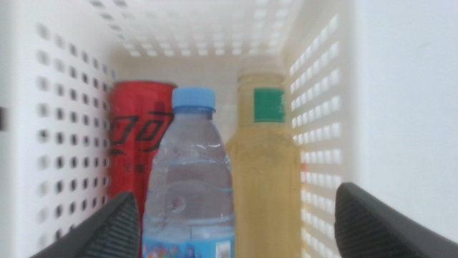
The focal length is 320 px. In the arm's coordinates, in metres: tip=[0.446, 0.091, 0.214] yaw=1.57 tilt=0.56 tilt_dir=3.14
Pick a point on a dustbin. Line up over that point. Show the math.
Dustbin: pixel (64, 107)
Where the gripper would land: (239, 199)
Offset right in the image ≈ -0.114 m
Offset up in the image ≈ 0.066 m
Image right, in the arm's axes = (cos(yaw), sin(yaw)) = (cos(1.57), sin(1.57)) = (0.001, 1.000)
Image up, in the arm's axes = (-sin(yaw), cos(yaw)) = (-1.000, 0.001)
Move = offset right × image right + offset up × image up = -0.114 × (0.001, 1.000) + 0.066 × (-1.000, 0.001) = (-0.066, -0.114) m
Goal = tip + move = (0.446, 0.091) + (-0.066, -0.114) = (0.380, -0.023) m
Distance to move = √((-0.066)² + (-0.114)²) = 0.132 m
Lined up before the move (within 0.02 m)? 0.132 ≥ 0.02, so no
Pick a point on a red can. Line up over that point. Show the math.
Red can: pixel (136, 150)
Where the gripper would land: (239, 199)
Offset right in the image ≈ -0.080 m
Offset up in the image ≈ 0.041 m
Image right, in the arm's axes = (cos(yaw), sin(yaw)) = (cos(1.57), sin(1.57)) = (0.001, 1.000)
Image up, in the arm's axes = (-sin(yaw), cos(yaw)) = (-1.000, 0.001)
Move = offset right × image right + offset up × image up = -0.080 × (0.001, 1.000) + 0.041 × (-1.000, 0.001) = (-0.041, -0.080) m
Goal = tip + move = (0.446, 0.091) + (-0.041, -0.080) = (0.405, 0.011) m
Distance to move = √((-0.041)² + (-0.080)²) = 0.090 m
Lined up before the move (within 0.02 m)? 0.090 ≥ 0.02, so no
